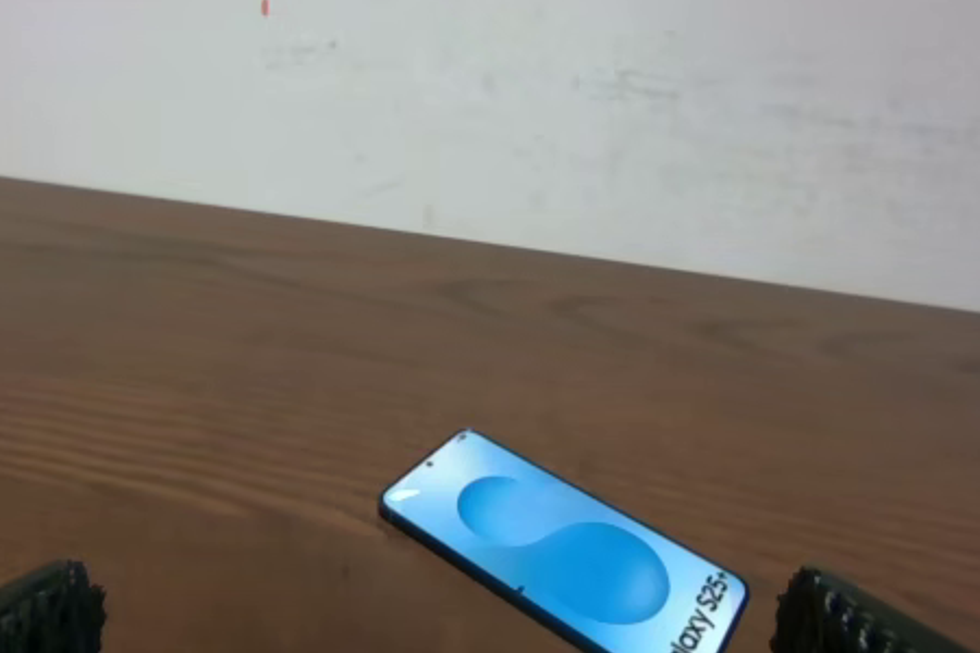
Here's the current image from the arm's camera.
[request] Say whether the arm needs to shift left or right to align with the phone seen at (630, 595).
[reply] To line up with the phone seen at (630, 595), the gripper must shift right.
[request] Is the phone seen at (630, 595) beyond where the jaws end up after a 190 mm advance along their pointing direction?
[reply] no
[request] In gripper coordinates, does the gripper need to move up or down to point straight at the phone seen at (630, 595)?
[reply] In the tool frame, pointing straight at the phone seen at (630, 595) requires the gripper to move down.
